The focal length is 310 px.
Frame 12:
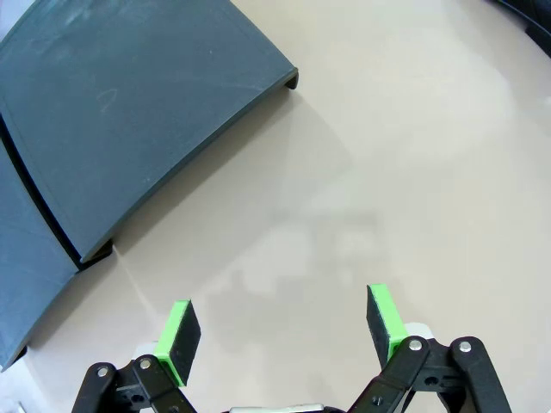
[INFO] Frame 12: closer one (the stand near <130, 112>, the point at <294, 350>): the stand near <130, 112>
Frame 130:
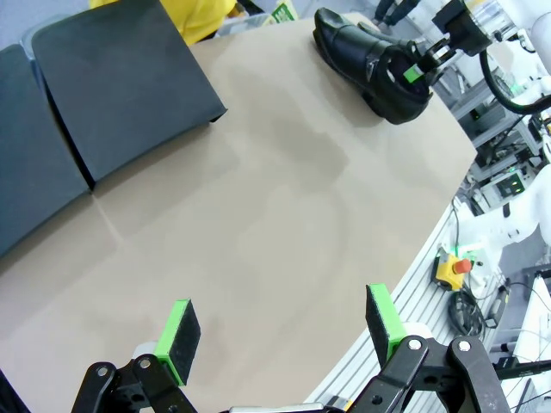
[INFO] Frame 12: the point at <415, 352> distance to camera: 89 millimeters
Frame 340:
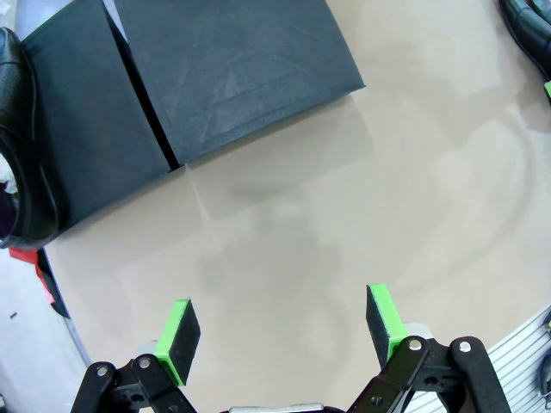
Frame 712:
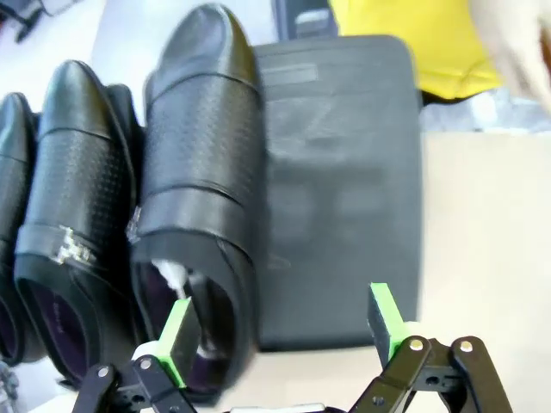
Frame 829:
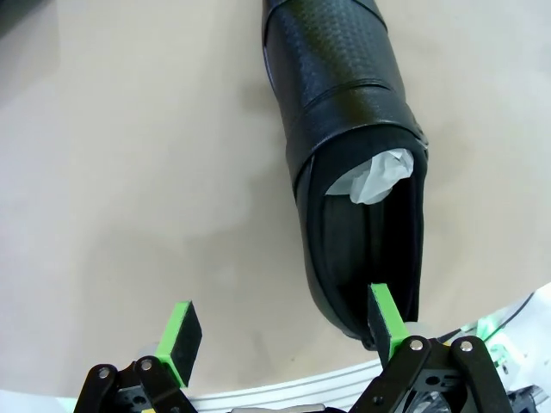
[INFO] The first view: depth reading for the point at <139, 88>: 197 millimeters
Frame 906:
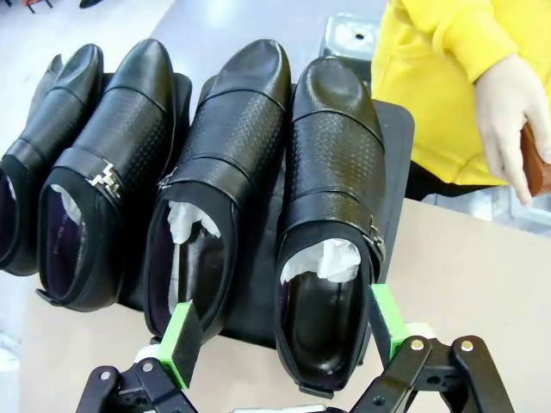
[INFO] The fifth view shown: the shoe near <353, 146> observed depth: 128 millimeters
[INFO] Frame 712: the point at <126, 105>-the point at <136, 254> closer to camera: the point at <136, 254>
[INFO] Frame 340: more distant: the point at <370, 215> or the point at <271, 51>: the point at <370, 215>
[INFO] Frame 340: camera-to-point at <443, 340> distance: 364 millimeters
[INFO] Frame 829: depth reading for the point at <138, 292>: 246 millimeters
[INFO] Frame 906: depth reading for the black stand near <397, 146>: 271 millimeters
